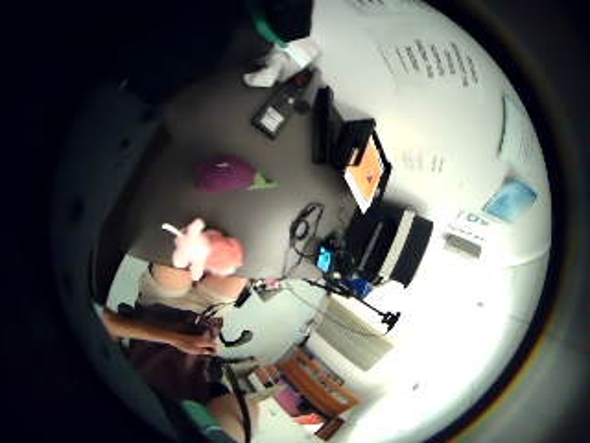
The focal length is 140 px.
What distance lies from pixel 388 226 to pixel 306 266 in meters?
0.713

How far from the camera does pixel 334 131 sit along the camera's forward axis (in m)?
0.506

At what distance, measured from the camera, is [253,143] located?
33.9 centimetres

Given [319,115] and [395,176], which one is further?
[395,176]

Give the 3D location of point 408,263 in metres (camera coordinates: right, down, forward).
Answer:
(0.722, 0.330, 0.738)

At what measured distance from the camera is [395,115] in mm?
348

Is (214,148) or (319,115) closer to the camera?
(214,148)

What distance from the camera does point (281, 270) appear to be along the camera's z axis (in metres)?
0.556

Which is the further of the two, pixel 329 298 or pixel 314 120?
pixel 329 298

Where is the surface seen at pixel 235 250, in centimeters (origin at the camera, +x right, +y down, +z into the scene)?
(-16.7, 9.5, 33.5)

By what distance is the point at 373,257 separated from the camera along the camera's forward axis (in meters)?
0.948

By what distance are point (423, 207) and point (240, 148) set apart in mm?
1148

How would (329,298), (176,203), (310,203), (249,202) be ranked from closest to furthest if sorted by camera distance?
(176,203)
(249,202)
(310,203)
(329,298)

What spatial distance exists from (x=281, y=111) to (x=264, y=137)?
86 millimetres

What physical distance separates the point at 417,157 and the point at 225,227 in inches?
30.61

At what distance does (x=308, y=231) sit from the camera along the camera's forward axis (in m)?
0.574

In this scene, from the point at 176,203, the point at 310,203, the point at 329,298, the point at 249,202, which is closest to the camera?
the point at 176,203

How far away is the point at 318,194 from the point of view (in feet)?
1.819

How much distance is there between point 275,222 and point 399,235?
2.854 ft

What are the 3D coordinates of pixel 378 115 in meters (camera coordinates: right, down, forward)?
(0.291, -0.360, 0.396)

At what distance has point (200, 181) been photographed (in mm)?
259

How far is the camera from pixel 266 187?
1.294 feet

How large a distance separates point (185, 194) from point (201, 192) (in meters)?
0.042
